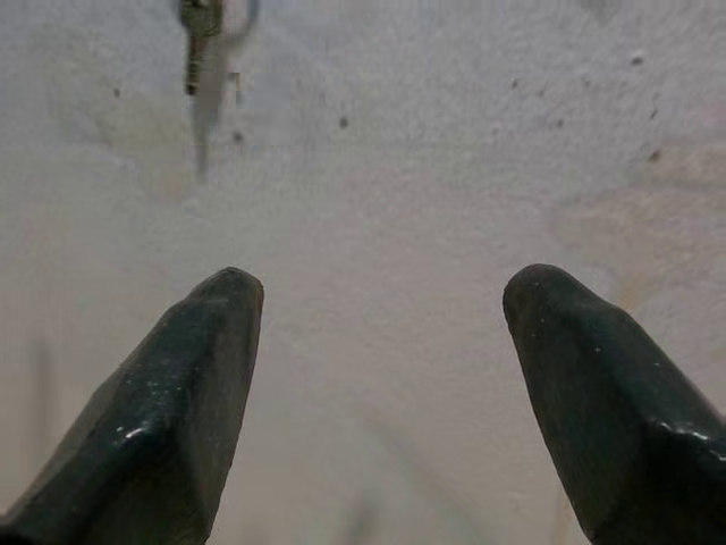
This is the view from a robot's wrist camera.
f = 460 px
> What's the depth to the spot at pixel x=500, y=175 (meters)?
About 0.170 m
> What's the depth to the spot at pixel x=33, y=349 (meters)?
About 0.361 m
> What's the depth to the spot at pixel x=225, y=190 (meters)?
About 0.218 m
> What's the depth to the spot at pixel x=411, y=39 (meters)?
About 0.158 m
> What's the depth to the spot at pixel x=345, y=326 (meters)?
About 0.233 m
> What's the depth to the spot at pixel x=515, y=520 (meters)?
About 0.257 m
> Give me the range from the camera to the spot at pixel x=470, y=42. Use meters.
About 0.152 m
